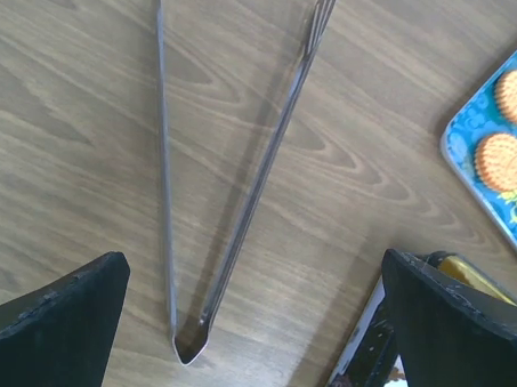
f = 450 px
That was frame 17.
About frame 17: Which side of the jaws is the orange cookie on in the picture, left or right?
right
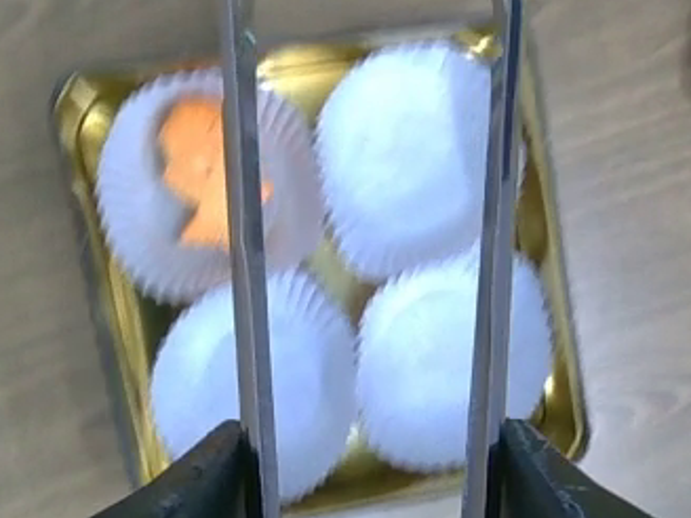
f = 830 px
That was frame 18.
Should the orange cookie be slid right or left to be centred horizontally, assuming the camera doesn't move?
right
